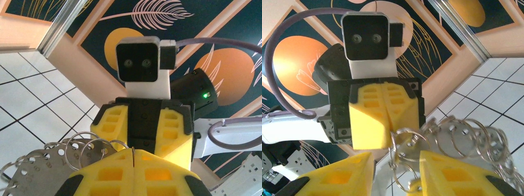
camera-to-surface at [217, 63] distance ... 0.62 m
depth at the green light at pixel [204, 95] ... 0.23 m
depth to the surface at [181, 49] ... 0.62 m
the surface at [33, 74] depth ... 0.50 m
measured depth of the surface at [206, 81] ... 0.23 m
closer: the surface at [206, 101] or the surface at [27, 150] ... The surface at [206, 101]
